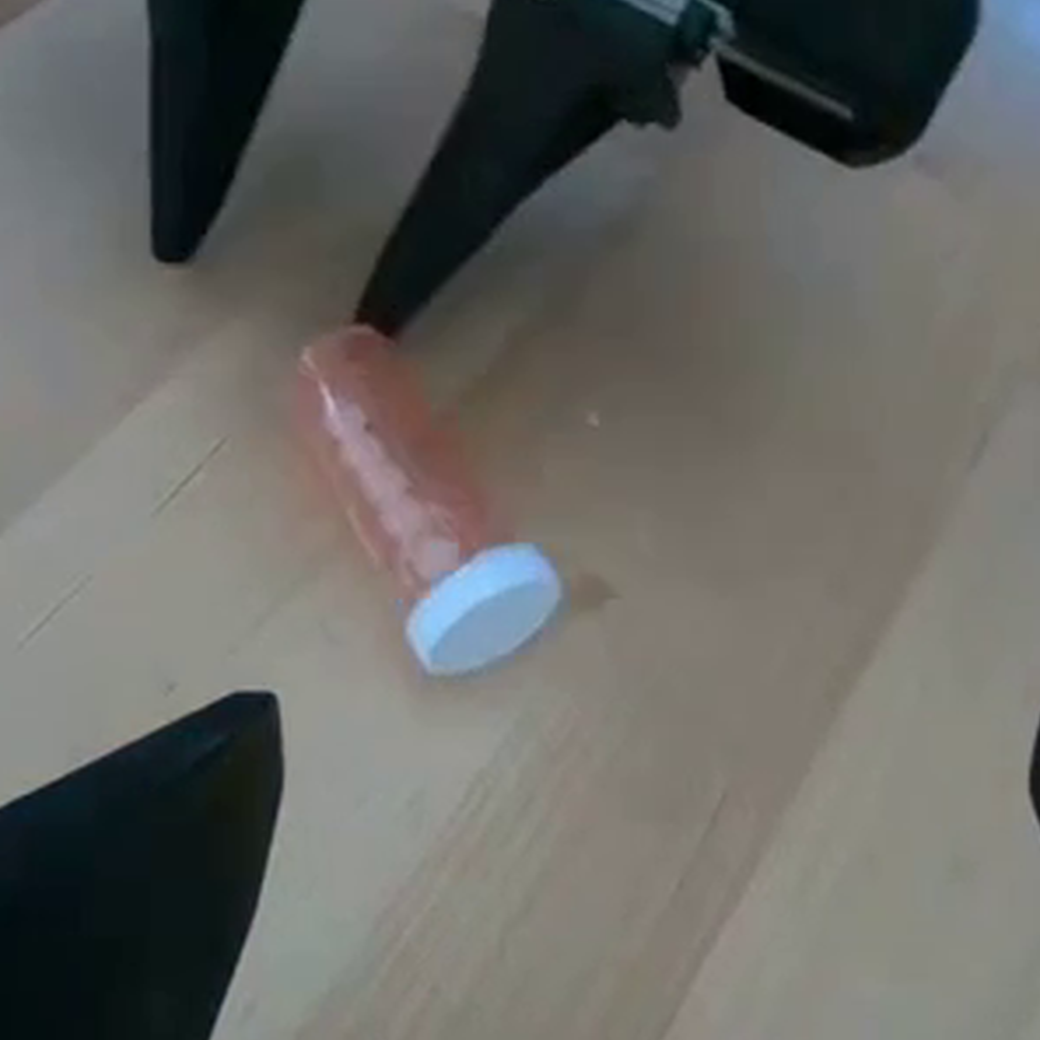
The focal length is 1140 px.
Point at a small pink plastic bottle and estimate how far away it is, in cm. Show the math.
Position in the image: (477, 579)
Endpoints: (354, 528), (469, 468)
Span in pixels = √((469 - 354)² + (528 - 468)²) = 130 px
True span ≈ 2.3 cm
Depth = focal length × true span / span in pixels = 1140 × 2.3 / 130 = 20.2 cm
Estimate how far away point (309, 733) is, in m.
0.19
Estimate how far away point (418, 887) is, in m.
0.18
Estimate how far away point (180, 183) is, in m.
0.21
